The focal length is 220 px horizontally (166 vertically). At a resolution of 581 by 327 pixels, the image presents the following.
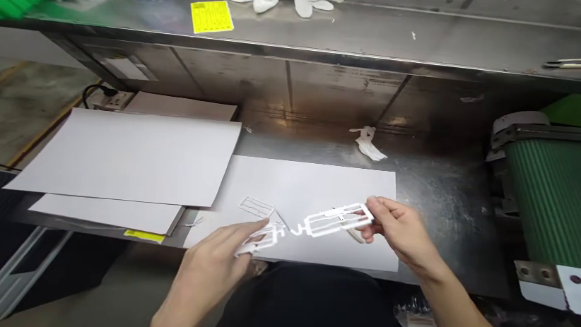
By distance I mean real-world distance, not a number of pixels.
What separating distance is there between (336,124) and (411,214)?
460mm

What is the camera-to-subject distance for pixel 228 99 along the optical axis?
2.234 feet

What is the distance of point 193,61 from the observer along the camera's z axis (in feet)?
1.752

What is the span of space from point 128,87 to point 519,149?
1.036 m

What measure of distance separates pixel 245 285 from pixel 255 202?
23.5 cm

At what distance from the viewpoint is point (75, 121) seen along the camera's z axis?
67.5 cm

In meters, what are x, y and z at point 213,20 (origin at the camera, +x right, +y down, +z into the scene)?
(-0.104, -0.258, 0.306)

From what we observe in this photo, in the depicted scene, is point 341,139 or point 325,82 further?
point 341,139

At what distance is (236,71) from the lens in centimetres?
53.0

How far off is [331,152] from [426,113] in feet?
1.157

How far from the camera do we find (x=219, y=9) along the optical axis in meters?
0.317

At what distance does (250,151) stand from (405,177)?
0.449 metres

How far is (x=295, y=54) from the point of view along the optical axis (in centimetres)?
29.3

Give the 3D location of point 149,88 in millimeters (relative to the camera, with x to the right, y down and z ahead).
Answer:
(-420, -300, 703)

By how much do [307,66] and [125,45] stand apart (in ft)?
1.377

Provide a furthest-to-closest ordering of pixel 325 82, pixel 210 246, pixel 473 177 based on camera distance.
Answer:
pixel 473 177, pixel 325 82, pixel 210 246

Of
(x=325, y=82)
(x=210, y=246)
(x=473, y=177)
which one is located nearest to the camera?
(x=210, y=246)

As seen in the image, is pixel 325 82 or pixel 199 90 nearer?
pixel 325 82

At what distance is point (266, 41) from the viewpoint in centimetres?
28.9

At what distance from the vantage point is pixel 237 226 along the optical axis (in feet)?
1.036

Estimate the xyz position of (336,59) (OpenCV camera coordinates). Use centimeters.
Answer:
(6.2, -18.4, 28.9)

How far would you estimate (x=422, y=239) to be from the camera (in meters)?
0.275
